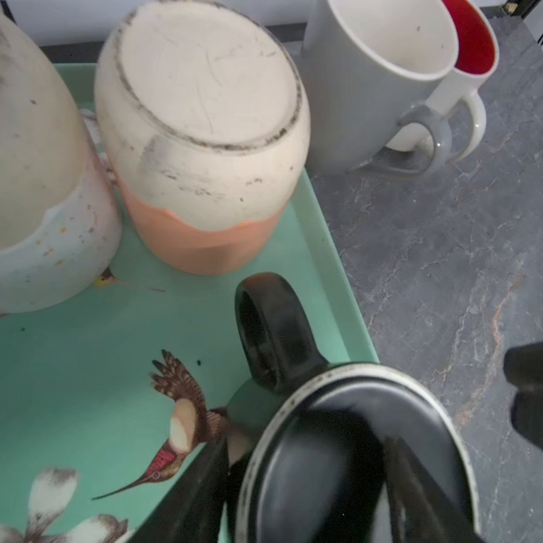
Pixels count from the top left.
> Would it be wrong to deny that the grey mug @ (373, 79) is to the right of the red-lined white mug @ (473, 42), from the camera's perspective?
No
> Trimming one side off the image so that the red-lined white mug @ (473, 42) stays in, which side goes, the right or left?
Left
> If a cord tied at the lens exactly reached the red-lined white mug @ (473, 42), would it be too short for the grey mug @ (373, 79)?
No
